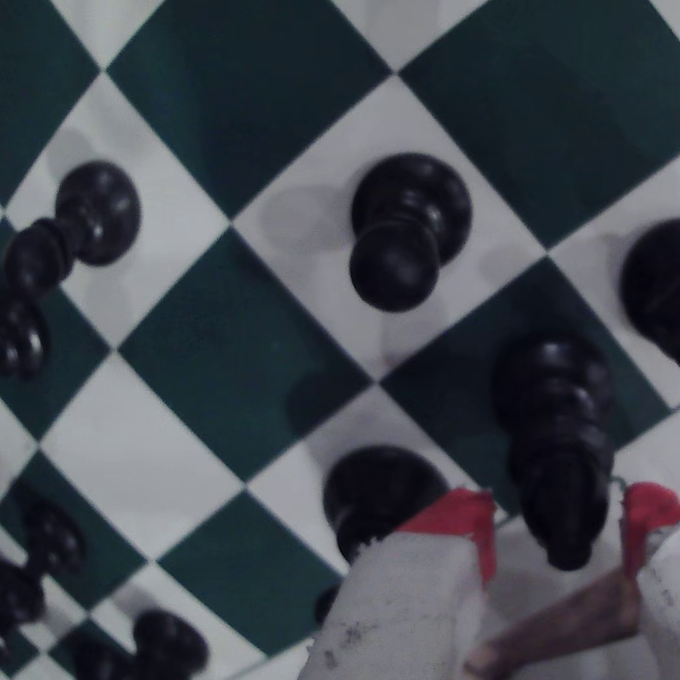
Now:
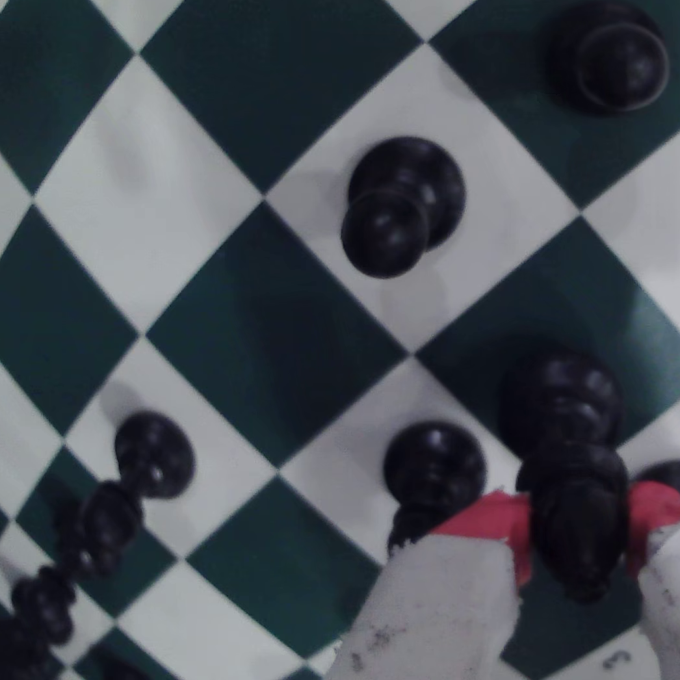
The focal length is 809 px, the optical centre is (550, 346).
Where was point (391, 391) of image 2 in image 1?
[362, 119]
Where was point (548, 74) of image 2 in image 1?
out of view
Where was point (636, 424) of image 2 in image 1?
[642, 169]
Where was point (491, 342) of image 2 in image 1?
[481, 62]
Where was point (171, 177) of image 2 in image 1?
out of view
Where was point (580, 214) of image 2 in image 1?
out of view
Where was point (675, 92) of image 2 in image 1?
out of view
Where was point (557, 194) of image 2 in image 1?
out of view
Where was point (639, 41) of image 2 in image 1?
out of view
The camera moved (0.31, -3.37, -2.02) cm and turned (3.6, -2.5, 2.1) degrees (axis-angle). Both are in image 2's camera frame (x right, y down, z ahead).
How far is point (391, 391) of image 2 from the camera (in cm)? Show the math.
Match in image 1: (362, 119)
Lens distortion: too large to triangulate
Depth by eye ≈ 13.7 cm
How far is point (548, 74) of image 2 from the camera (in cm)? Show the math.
Match in image 1: out of view, so can't triangulate
Depth by eye ≈ 11.6 cm
